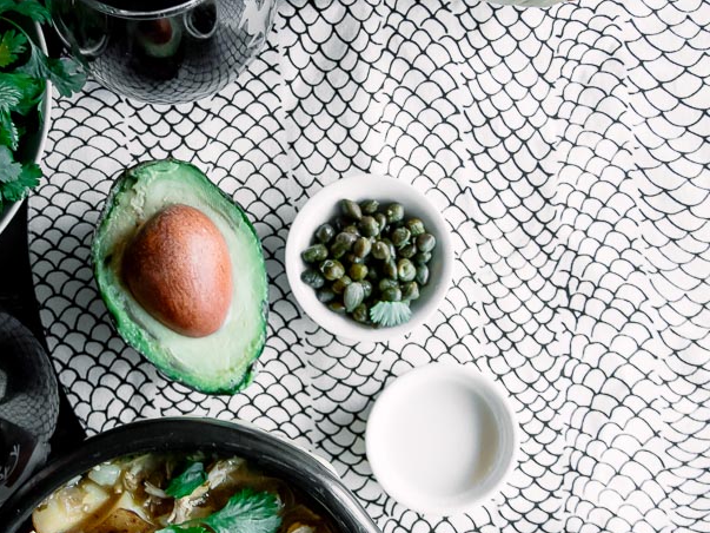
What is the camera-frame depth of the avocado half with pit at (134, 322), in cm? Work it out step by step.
Opposite edges: (184, 161), (184, 386)
True size across the line of sight ≈ 8.5 cm
Size in pixels = 386 - 161 = 225 px
Focal length ≈ 1730 px
Distance = focal length * true size / size in pixels = 1730 * 8.5 / 225 = 65.4 cm
